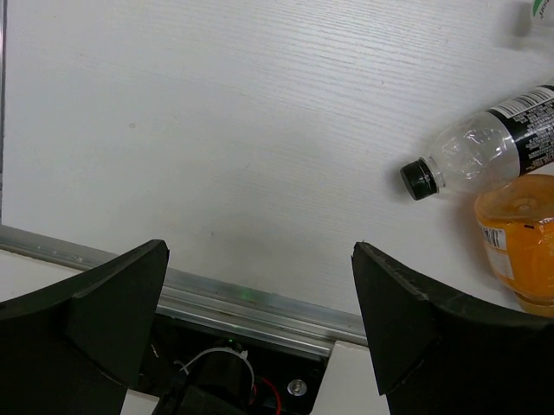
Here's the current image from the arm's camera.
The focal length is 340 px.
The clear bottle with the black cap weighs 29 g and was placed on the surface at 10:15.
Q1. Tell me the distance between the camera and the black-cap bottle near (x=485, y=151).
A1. 23.5 centimetres.

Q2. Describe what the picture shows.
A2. An open black gripper is above a white surface edged with metal rail, with a clear black-capped bottle and a container of orange liquid at the right and part of another object in the top right corner.

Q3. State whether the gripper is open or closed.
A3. It is open.

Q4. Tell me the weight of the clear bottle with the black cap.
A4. The clear bottle with the black cap weighs 29 g.

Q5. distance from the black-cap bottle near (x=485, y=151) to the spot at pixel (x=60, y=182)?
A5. 36.3 centimetres or so.

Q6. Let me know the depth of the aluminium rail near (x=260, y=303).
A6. I'd say 34.2 centimetres.

